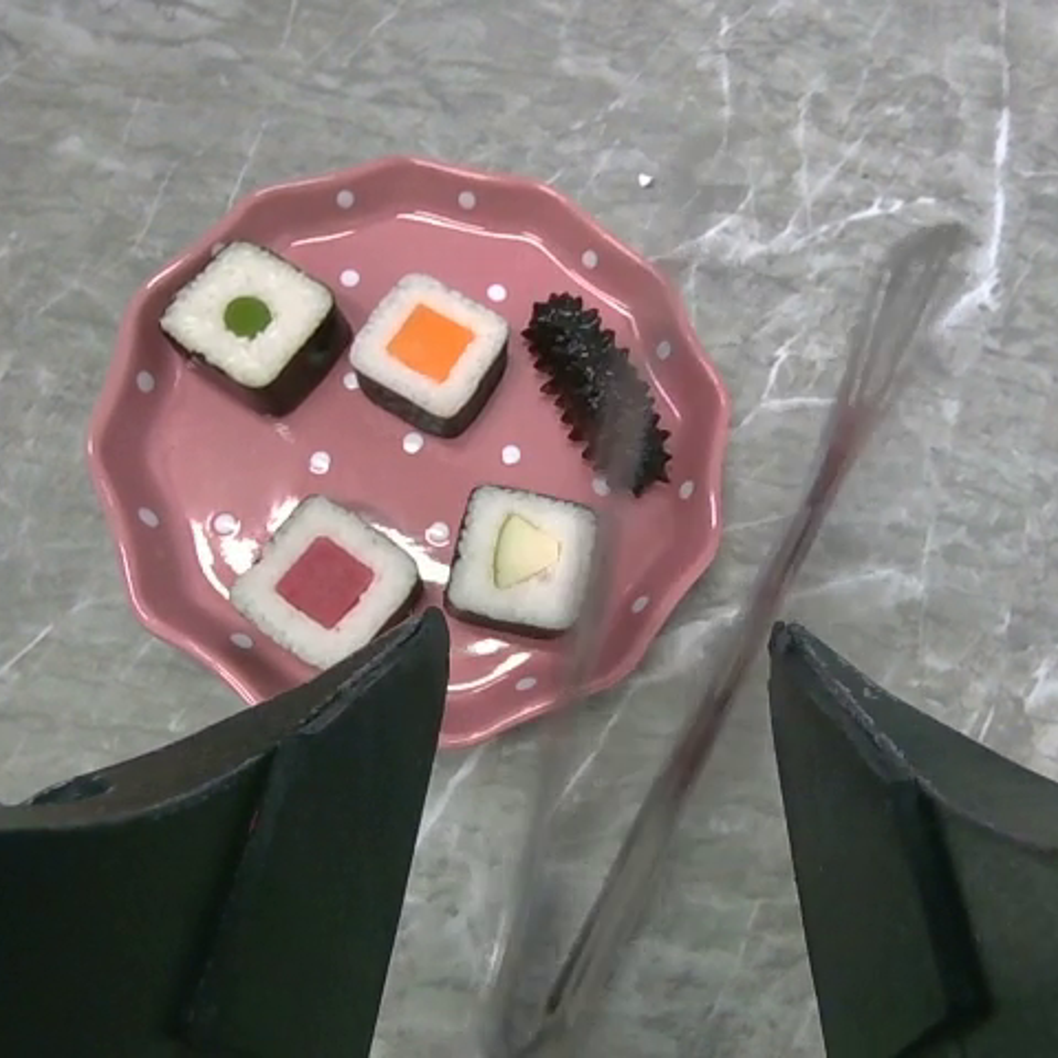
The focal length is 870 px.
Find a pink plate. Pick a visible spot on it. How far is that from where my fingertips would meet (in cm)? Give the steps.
Where the fingertips would meet: pixel (606, 637), depth ≈ 14.9 cm
Pink plate: pixel (199, 474), depth ≈ 26.9 cm
Forward = object depth − fingertip depth = 26.9 − 14.9 = 12.0 cm
Right of the fingertips ≈ -13.2 cm
Down from the fingertips ≈ -3.6 cm
Straight-line distance = √(forward² + right² + down²) = √(12.0² + (-13.2)² + (-3.6)²) = 18.2 cm
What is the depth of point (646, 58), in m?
0.352
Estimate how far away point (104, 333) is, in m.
0.285
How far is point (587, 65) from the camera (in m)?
0.346
